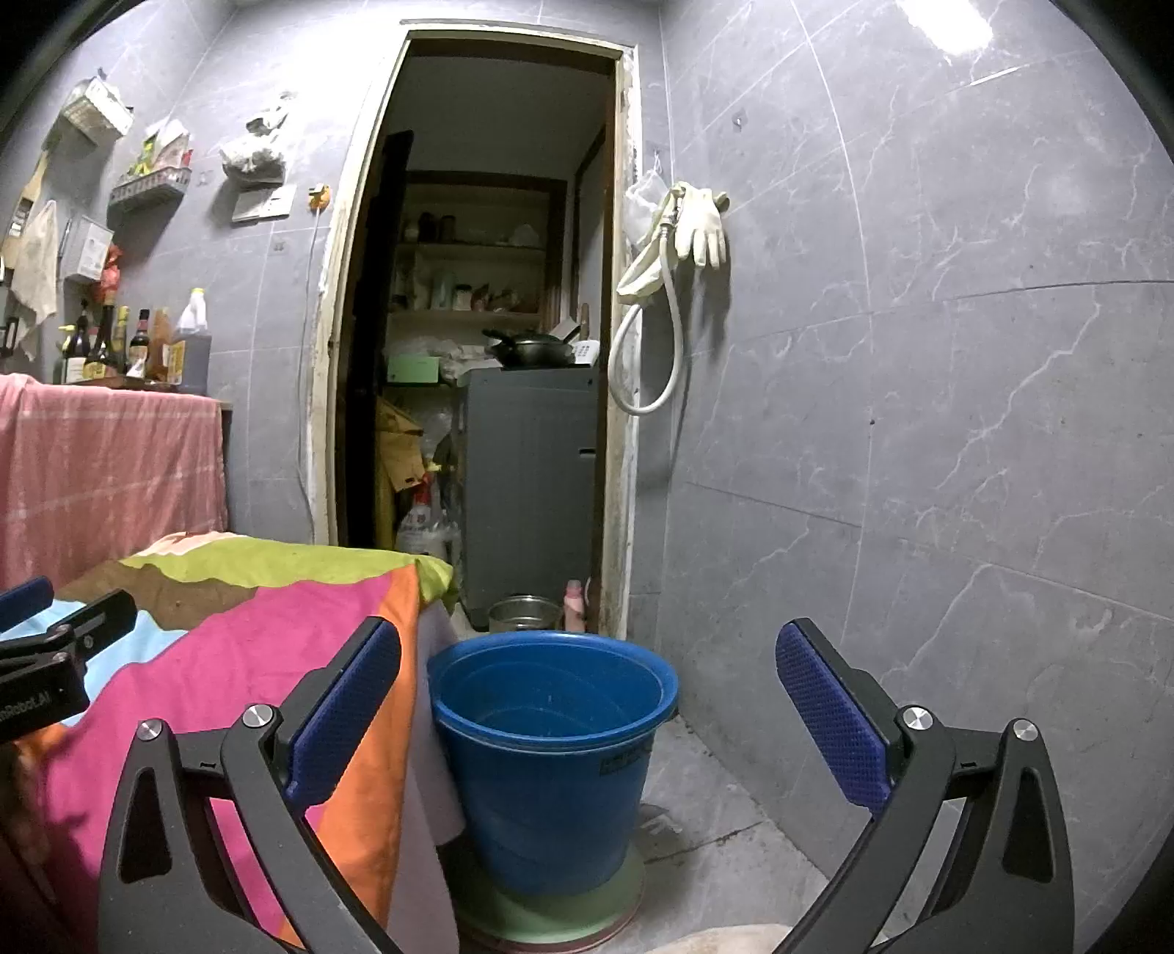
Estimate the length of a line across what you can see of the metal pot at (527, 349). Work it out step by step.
Actual size: about 31.1 cm
Edges: (489, 347), (573, 353)
Apparent size = sqrt((573 - 489)^2 + (353 - 347)^2) = 84 px
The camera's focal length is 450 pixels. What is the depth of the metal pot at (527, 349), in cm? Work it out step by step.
Depth = focal length * actual size / apparent size = 450 * 31.1 / 84 = 166.6 cm
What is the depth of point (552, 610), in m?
1.308
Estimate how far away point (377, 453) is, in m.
1.696
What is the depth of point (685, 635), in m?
0.995
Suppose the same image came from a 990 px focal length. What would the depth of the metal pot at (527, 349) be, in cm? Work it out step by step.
Depth = focal length * actual size / apparent size = 990 * 31.1 / 84 = 366.5 cm
